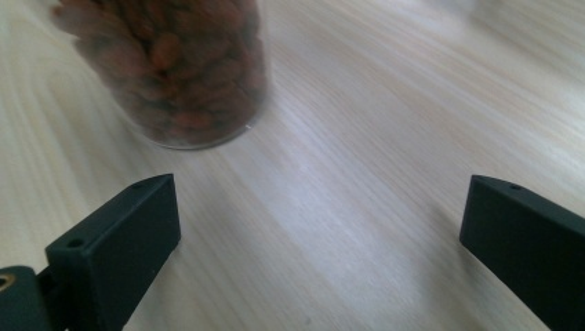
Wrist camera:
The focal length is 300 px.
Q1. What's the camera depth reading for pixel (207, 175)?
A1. About 0.149 m.

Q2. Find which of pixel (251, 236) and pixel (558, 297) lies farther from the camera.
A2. Pixel (251, 236) sits farther back.

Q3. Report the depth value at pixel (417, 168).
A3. Depth: 0.147 m.

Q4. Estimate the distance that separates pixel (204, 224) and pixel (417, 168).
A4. That's roughly 0.105 m.

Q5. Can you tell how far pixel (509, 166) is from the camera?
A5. I'd say 0.146 m.

